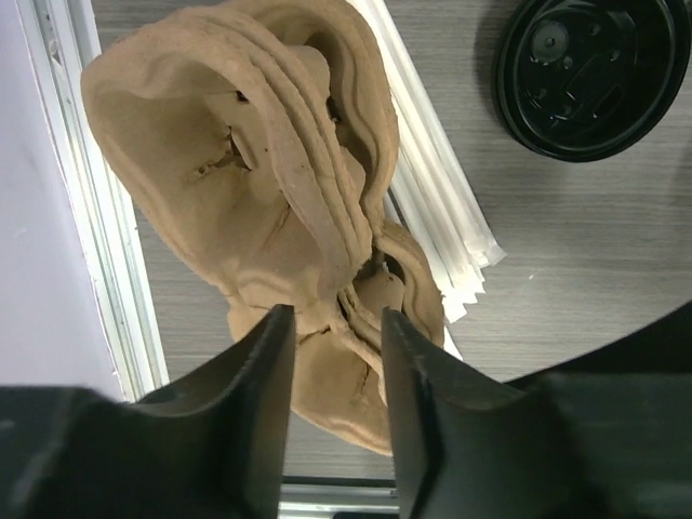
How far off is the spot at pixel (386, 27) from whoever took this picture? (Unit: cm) 22.4 centimetres.
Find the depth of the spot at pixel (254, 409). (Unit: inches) 3.2 inches.
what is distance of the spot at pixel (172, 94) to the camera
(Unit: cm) 14.7 centimetres.
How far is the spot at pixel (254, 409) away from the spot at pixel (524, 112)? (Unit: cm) 20.2 centimetres.
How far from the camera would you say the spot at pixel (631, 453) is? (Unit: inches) 1.2 inches.
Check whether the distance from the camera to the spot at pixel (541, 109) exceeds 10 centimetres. Yes.
